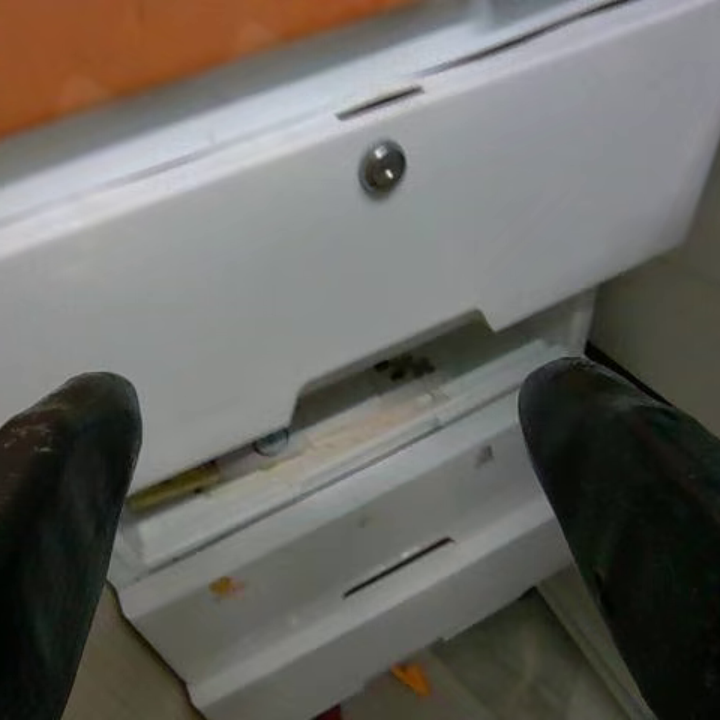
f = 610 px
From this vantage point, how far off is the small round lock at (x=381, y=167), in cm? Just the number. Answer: 24.0
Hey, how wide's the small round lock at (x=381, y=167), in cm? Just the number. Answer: 2.1
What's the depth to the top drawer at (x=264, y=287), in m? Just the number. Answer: 0.254
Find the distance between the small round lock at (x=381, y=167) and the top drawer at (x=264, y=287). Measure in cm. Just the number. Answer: 6.7
